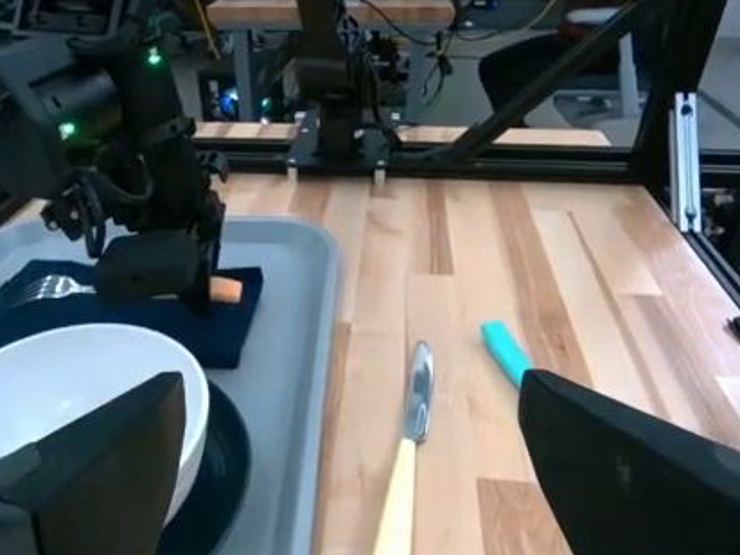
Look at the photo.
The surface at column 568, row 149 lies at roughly 761 millimeters from the camera.
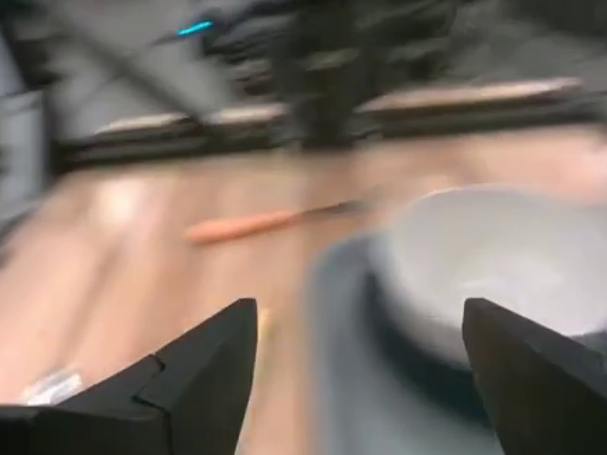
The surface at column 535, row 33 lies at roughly 3785 millimeters from the camera.
